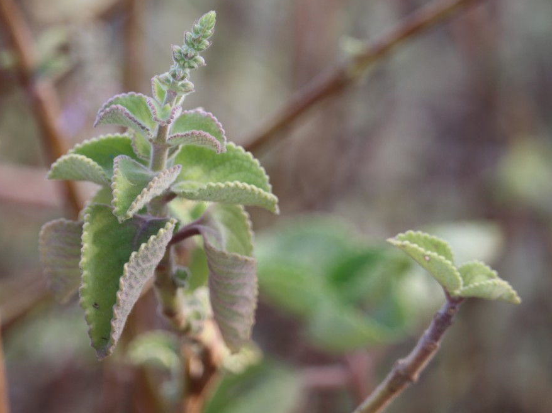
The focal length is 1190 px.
### What's the camera depth reading for the fuzzy green leaf at (x=116, y=269)? A rough figure will do. Spell it out.
thirteen inches

